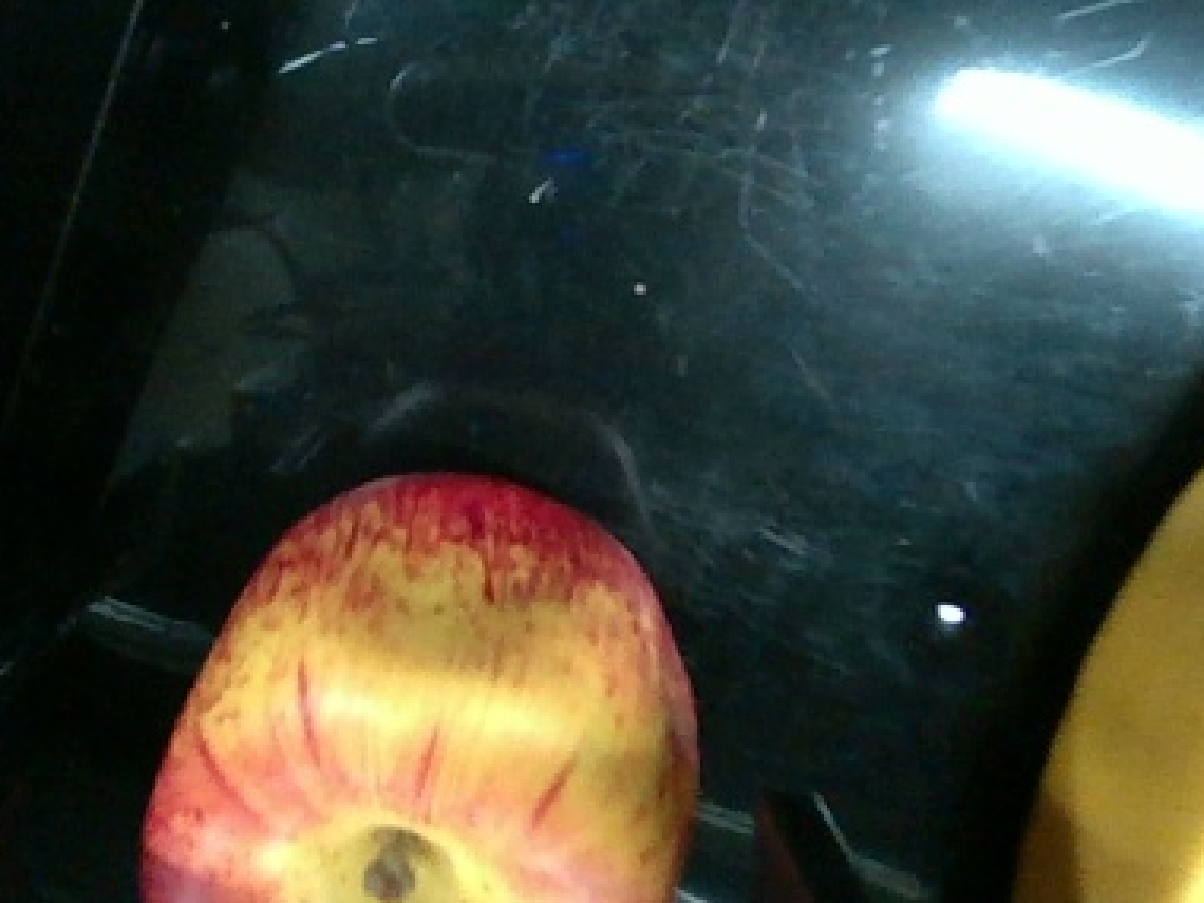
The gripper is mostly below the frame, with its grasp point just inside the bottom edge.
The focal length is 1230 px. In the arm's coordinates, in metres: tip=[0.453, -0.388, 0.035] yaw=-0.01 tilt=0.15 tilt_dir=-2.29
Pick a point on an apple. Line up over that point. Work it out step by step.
Apple: at (429, 793)
Spot straight below the gripper: (392, 861)
Gap right in the picture ≈ 0.010 m
Gap up in the picture ≈ 0.027 m
Picture right, in the arm's axes = (cos(yaw), sin(yaw)) = (cos(-0.01), sin(-0.01)) = (1.000, -0.010)
Picture up, in the arm's axes = (-sin(yaw), cos(yaw)) = (0.010, 1.000)
Move = gap right × picture right + gap up × picture up = 0.010 × (1.000, -0.010) + 0.027 × (0.010, 1.000) = (0.010, 0.027) m
Goal = tip + move = (0.453, -0.388) + (0.010, 0.027) = (0.463, -0.361) m
Length of the move = √(0.010² + 0.027²) = 0.029 m
Lined up already (within 0.02 m)? 0.029 ≥ 0.02, so no
